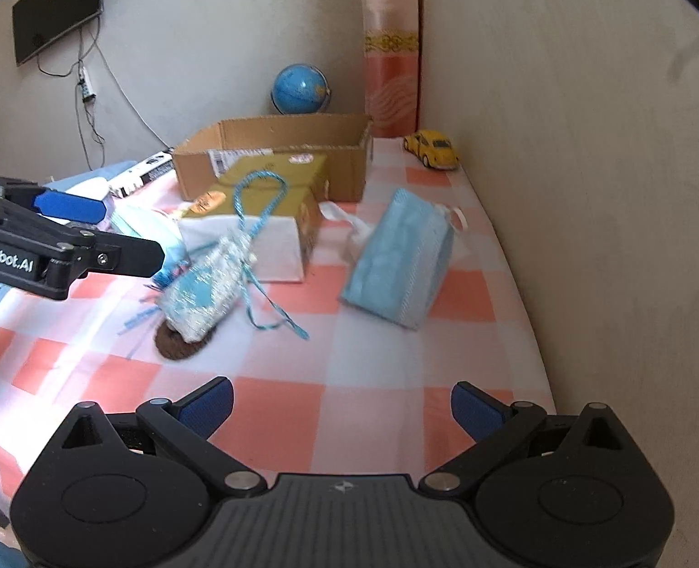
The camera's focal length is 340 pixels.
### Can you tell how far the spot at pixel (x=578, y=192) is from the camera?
17.2 cm

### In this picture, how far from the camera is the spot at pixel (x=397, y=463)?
14.9 cm

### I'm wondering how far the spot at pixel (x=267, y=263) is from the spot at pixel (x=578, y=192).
22.1 cm

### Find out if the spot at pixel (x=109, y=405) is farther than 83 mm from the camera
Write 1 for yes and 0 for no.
1

